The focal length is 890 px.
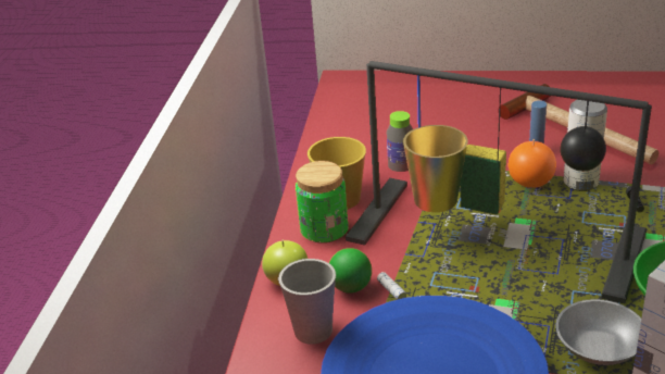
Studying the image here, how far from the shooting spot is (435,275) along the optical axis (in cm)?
118.0

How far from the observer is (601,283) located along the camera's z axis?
1142 millimetres

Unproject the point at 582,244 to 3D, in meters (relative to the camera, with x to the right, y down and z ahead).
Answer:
(0.346, 0.079, 1.213)

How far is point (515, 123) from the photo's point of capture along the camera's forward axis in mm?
1504

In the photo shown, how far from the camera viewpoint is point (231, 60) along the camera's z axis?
1.507 m

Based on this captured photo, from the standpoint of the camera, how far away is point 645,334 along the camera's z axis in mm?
883

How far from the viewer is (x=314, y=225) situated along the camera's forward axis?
4.063ft

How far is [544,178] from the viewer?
1.306 meters

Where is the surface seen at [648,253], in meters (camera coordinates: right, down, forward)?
(0.410, 0.087, 1.136)

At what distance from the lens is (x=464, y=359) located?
3.414 feet

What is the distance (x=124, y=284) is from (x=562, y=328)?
1.700 feet

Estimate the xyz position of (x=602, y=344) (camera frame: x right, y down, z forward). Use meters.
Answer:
(0.321, 0.187, 1.043)

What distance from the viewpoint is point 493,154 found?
118.7 cm

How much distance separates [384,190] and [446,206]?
0.169m
